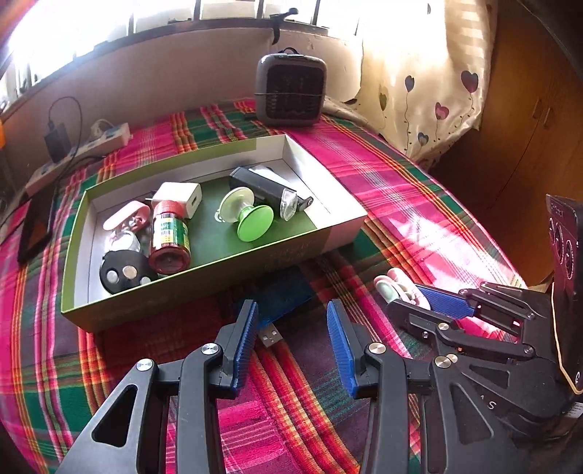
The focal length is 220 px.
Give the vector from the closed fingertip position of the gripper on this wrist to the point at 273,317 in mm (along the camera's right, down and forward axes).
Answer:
(-12, 12, 15)

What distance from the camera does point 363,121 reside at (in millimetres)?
428

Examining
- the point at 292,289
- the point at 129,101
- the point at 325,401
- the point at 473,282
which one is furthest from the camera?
the point at 129,101

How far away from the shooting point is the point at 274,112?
1.044ft

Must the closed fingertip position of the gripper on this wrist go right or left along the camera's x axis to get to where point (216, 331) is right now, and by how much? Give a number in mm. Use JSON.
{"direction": "left", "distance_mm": 48}

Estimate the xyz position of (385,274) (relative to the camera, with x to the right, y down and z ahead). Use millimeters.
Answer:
(80, 23, 178)

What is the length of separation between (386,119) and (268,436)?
25.41 inches

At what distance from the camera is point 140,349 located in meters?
0.115

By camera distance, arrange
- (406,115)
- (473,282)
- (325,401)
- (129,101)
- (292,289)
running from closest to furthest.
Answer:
(325,401), (292,289), (473,282), (129,101), (406,115)

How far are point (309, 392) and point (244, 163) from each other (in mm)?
234

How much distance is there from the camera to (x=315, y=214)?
0.689 ft

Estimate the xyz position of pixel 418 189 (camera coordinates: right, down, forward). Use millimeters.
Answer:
(179, -82, 273)

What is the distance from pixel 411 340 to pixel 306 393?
0.087 meters

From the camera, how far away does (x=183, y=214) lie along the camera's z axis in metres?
0.166

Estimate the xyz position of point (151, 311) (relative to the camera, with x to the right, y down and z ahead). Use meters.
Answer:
(-0.095, 0.043, 0.128)

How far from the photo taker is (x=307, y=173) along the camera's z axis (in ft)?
0.748

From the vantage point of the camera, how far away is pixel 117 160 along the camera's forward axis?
24.8cm

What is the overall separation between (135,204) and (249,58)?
1.396 ft

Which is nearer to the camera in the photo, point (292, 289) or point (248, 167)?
point (292, 289)

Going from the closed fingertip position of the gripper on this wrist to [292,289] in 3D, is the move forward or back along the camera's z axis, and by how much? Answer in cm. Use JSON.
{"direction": "forward", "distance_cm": 3.0}

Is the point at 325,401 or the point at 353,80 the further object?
the point at 353,80

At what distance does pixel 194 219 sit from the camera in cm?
18.9

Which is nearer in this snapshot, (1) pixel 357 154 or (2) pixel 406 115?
(1) pixel 357 154

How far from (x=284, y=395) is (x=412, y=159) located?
0.571 meters

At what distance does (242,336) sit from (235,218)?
11.3 centimetres

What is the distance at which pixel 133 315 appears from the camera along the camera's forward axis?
121mm

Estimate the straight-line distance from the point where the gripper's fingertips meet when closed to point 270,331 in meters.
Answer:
0.025
